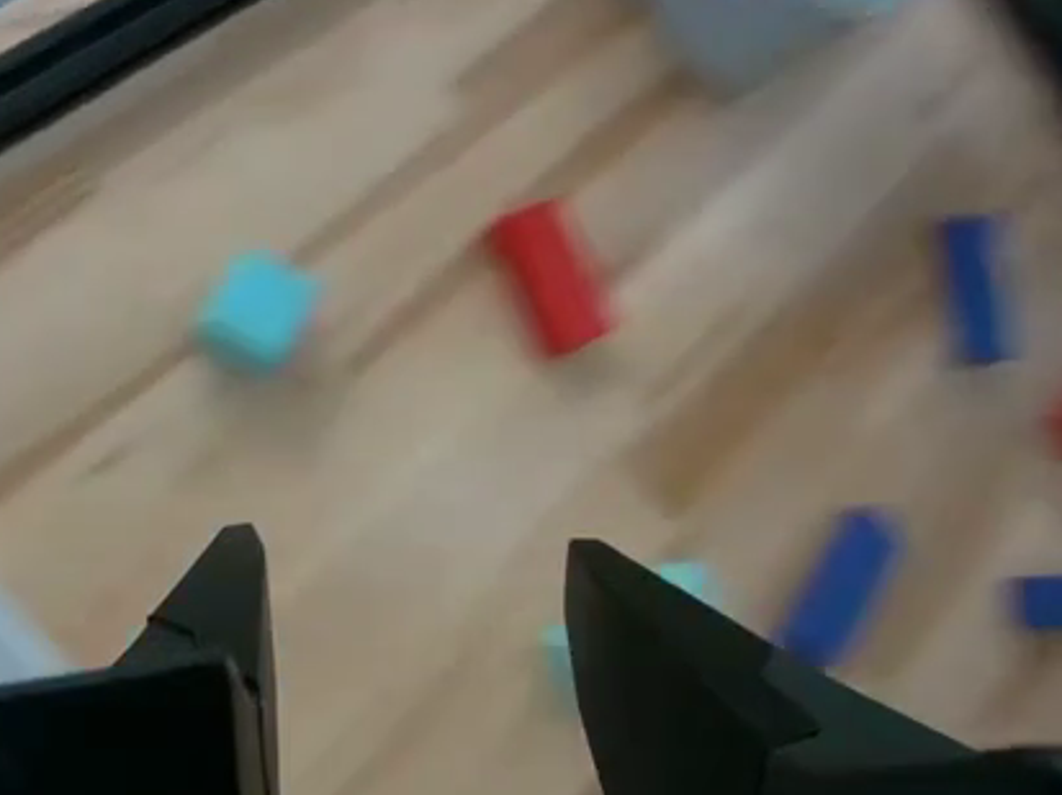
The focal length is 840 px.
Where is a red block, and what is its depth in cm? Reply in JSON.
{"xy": [536, 245], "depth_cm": 33.3}
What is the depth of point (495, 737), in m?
0.31
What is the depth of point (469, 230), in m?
0.34
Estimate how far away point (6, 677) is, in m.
0.26
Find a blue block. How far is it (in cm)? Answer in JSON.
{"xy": [852, 572], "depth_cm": 36.2}
